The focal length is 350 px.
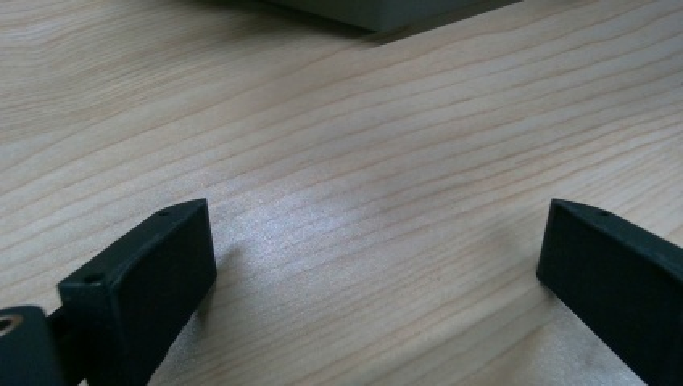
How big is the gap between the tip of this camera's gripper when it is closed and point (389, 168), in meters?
0.018

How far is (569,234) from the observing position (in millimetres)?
77

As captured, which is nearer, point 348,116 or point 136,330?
point 136,330

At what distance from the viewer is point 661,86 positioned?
13.7cm

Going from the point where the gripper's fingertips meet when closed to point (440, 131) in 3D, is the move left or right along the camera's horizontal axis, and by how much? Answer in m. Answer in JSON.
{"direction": "right", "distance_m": 0.026}

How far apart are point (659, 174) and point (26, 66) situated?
24.0 cm

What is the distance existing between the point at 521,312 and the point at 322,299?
5.5 cm

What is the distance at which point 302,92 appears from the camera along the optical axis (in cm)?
13.6

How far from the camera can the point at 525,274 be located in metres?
0.101

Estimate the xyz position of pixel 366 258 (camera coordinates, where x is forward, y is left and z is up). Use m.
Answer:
(0.104, -0.007, -0.019)

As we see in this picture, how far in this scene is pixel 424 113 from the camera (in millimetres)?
131

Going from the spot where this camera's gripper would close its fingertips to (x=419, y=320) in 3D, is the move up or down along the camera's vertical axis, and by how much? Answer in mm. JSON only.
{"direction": "down", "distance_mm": 27}

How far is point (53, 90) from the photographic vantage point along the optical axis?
0.136m

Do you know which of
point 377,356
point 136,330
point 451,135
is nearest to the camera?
point 136,330

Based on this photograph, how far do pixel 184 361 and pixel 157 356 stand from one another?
2.4cm

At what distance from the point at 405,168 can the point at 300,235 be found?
0.138ft

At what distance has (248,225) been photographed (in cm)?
10.9

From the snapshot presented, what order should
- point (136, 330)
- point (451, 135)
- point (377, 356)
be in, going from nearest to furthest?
point (136, 330) → point (377, 356) → point (451, 135)

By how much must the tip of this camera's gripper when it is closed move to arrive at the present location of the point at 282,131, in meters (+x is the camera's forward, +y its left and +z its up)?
(0.014, 0.031, 0.030)

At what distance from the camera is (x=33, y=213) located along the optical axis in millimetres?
110

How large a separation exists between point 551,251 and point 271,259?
74 mm

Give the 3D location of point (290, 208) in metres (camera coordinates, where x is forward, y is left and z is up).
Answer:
(0.111, 0.016, -0.005)

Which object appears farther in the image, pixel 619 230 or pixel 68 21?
pixel 68 21

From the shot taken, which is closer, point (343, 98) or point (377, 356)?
point (377, 356)

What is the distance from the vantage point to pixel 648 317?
2.41 inches

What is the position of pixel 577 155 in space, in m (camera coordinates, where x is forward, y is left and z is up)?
(0.121, -0.082, 0.013)
